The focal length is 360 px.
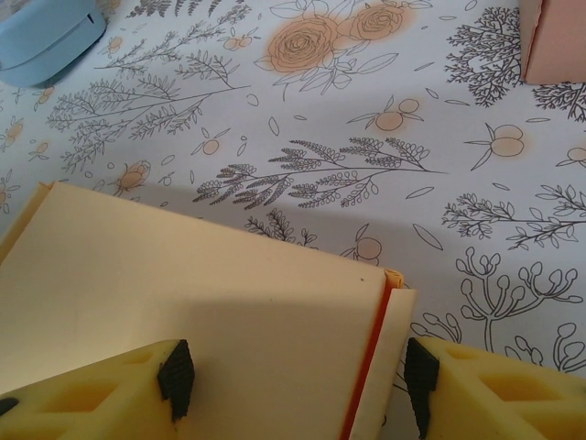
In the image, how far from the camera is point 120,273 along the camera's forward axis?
114mm

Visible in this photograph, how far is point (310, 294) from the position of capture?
9.5 cm

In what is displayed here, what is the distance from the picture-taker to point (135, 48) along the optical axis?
251 mm

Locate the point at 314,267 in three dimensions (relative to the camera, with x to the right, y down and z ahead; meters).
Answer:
(0.005, 0.013, 0.098)

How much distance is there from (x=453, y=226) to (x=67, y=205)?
0.144 m

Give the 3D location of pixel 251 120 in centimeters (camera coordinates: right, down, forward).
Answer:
(-2.3, -5.1, 18.4)

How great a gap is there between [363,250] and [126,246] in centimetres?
8.4

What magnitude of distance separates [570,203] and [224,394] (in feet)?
0.414

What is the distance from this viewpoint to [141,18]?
0.874ft

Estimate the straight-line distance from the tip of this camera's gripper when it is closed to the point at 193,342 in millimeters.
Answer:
30

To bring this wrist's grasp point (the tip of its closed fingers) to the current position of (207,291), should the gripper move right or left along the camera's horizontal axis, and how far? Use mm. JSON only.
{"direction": "left", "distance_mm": 27}

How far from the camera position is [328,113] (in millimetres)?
170

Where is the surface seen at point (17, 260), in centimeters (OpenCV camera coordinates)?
(-10.3, 1.5, 13.0)

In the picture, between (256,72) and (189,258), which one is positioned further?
(256,72)

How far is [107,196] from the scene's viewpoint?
0.130m

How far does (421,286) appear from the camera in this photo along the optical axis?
12.4 centimetres

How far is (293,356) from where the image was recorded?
90mm

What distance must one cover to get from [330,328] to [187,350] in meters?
0.037

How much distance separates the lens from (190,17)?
24.5 centimetres

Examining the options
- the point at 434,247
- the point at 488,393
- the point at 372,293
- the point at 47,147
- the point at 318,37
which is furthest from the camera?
the point at 47,147

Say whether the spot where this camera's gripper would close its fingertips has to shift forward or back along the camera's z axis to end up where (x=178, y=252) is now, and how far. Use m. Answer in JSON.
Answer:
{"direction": "forward", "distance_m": 0.018}

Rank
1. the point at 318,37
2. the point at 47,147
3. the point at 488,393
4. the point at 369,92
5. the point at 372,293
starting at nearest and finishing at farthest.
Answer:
1. the point at 488,393
2. the point at 372,293
3. the point at 369,92
4. the point at 318,37
5. the point at 47,147

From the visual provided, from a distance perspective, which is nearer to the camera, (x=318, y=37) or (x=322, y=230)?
(x=322, y=230)

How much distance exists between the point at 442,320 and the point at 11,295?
0.149 meters

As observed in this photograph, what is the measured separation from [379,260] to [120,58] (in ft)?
0.768

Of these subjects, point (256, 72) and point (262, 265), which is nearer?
point (262, 265)

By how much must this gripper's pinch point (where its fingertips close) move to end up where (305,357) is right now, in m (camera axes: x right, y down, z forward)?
(0.001, -0.001, -0.004)
